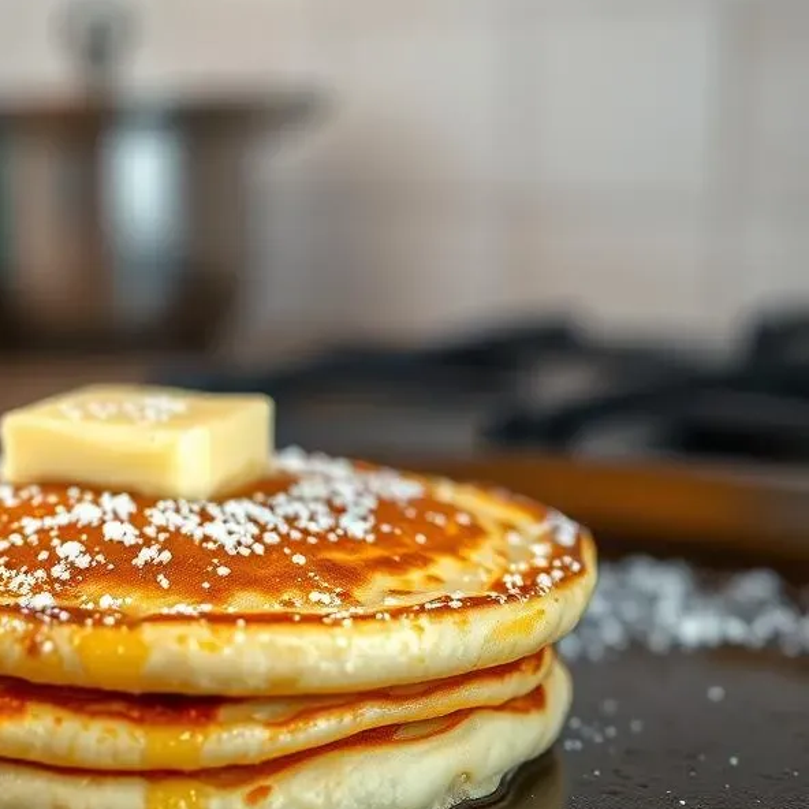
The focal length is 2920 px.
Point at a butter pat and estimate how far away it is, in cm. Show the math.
Position in the image: (141, 439)
Edges: (0, 439), (272, 442)
Size in the image = √((272 − 0)² + (442 − 439)²) = 272 px
True size ≈ 3.6 cm
Distance from the camera = focal length × true size / size in the image = 2920 × 3.6 / 272 = 38.6 cm
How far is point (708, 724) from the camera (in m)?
0.393
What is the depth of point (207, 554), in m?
0.369
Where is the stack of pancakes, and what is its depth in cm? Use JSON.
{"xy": [145, 655], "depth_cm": 35.1}
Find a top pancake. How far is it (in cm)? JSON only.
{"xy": [166, 577], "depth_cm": 36.4}
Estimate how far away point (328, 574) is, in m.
0.369
